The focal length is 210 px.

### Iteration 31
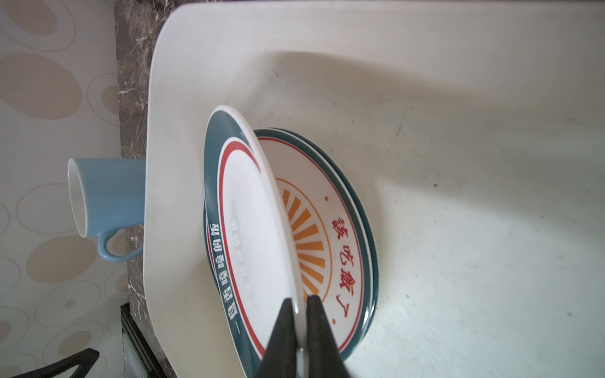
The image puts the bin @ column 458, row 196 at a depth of 111 millimeters.
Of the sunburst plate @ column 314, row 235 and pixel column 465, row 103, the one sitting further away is the sunburst plate @ column 314, row 235.

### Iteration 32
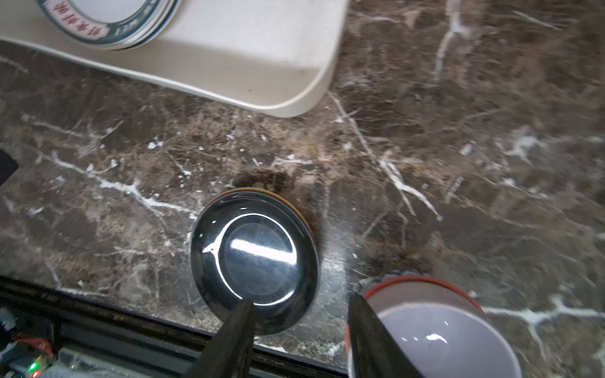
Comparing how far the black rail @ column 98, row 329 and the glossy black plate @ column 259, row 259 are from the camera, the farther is the black rail.
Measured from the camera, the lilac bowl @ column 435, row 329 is 146 millimeters away.
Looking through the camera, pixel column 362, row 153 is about 222 millimeters away.
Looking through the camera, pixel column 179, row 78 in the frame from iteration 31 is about 160 millimeters away.
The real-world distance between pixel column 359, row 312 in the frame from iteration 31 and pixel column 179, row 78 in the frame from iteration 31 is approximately 196 millimeters.
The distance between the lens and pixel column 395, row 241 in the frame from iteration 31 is 134 millimeters.
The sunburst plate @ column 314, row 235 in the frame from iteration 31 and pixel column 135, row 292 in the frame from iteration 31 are 585 millimeters apart.
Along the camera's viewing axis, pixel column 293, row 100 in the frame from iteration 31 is 168 millimeters out.
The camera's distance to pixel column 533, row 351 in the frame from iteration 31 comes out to 101 millimeters.
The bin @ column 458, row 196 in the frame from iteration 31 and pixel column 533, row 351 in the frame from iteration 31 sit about 75 millimeters from each other.
